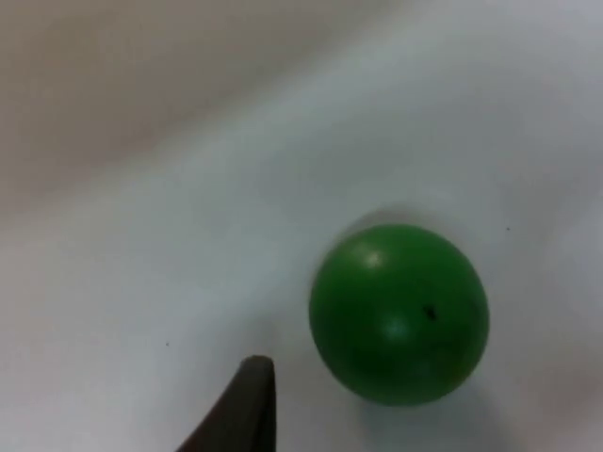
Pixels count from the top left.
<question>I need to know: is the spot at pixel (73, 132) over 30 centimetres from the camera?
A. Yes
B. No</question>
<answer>B</answer>
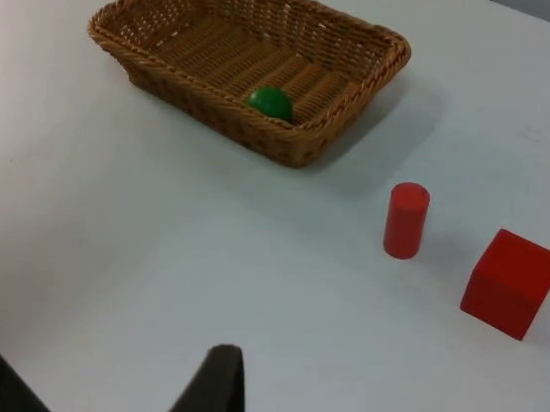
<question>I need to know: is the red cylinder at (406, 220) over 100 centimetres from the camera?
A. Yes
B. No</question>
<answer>B</answer>
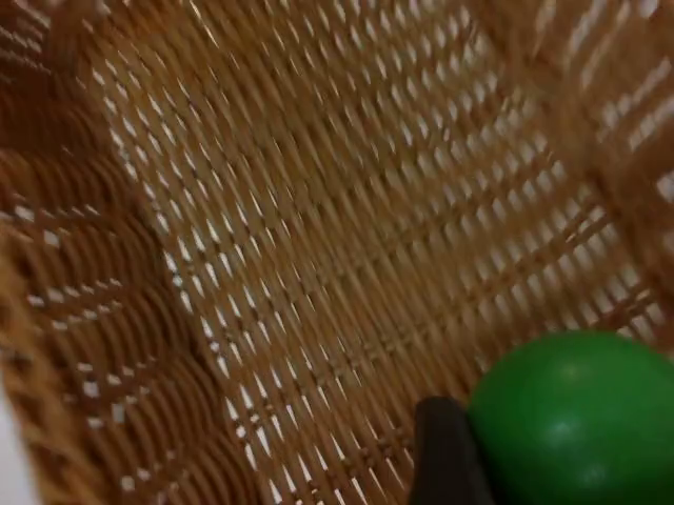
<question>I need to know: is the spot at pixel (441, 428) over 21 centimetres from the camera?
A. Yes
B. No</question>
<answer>B</answer>
